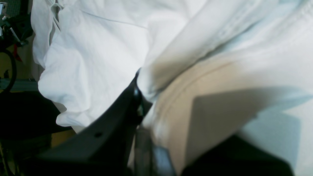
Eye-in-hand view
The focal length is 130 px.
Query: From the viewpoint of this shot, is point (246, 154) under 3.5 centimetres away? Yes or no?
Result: No
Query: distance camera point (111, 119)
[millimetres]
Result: 67
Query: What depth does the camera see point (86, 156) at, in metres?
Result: 0.046
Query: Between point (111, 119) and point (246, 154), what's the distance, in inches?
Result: 2.3
